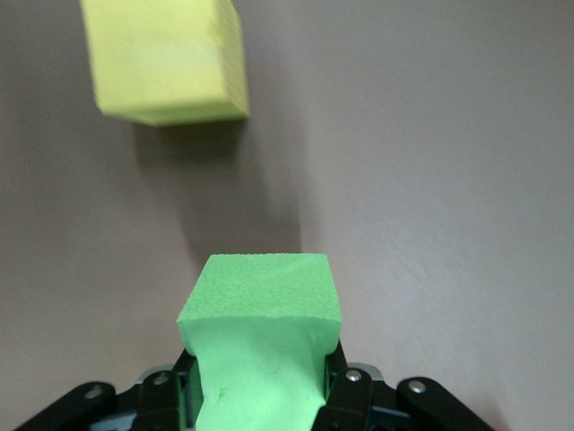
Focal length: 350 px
What is the depth value of pixel (19, 331)? (Unit: centimeters) Don't use digits.

Twenty-five centimetres.

Distance of pixel (408, 116) from the lens? (Unit: centimeters) Don't use digits.

Twenty-one centimetres.

Pixel (546, 43) is it farther from camera than pixel (473, 416)? Yes or no?

Yes.

Tell me the distance from the camera to pixel (17, 390). (Unit: centimeters) Don't use digits.

Twenty-six centimetres.

I'd like to know which is nearer the camera: pixel (176, 393) or pixel (516, 251).

Pixel (176, 393).

